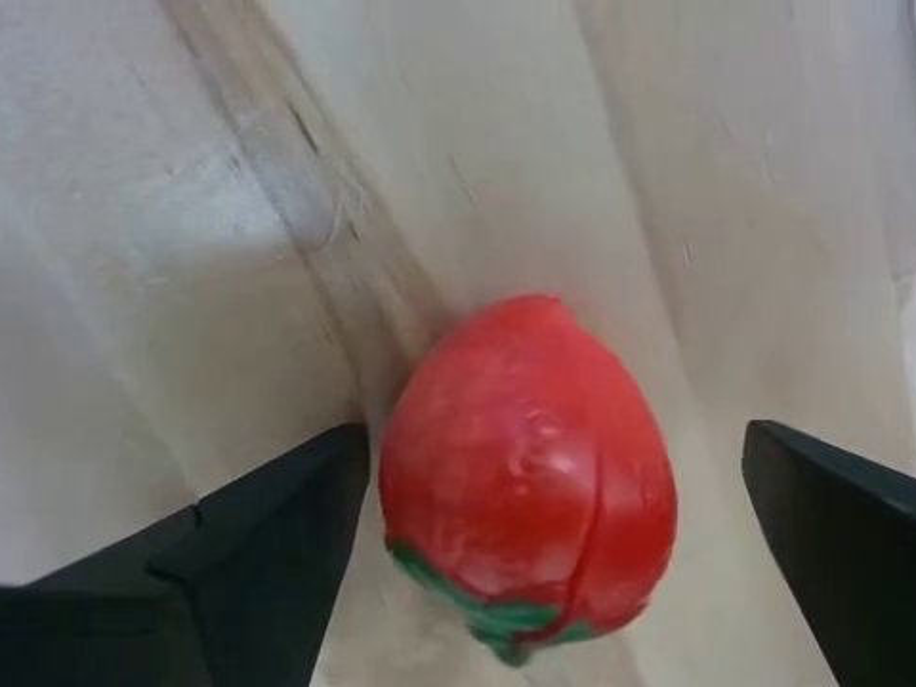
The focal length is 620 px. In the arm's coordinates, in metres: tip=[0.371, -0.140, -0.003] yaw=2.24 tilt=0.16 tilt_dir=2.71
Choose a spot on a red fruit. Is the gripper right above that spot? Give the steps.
Red fruit: at (529, 493)
Going straight down, the gripper lands at: (571, 446)
Offset right in the picture ≈ -0.011 m
Offset up in the picture ≈ 0.006 m, after correcting for the viewing angle (in raw pixels, the point is below the landing spot)
Picture right, in the arm's axes = (cos(yaw), sin(yaw)) = (cos(2.24), sin(2.24)) = (-0.620, 0.784)
Picture up, in the arm's axes = (-sin(yaw), cos(yaw)) = (-0.784, -0.620)
Move = offset right × picture right + offset up × picture up = -0.011 × (-0.620, 0.784) + 0.006 × (-0.784, -0.620) = (0.002, -0.012) m
Target = tip + move = (0.371, -0.140) + (0.002, -0.012) = (0.373, -0.152) m
Length of the move = √(0.002² + (-0.012)²) = 0.012 m
Lined up (within 0.02 m)? 0.012 < 0.02, so yes
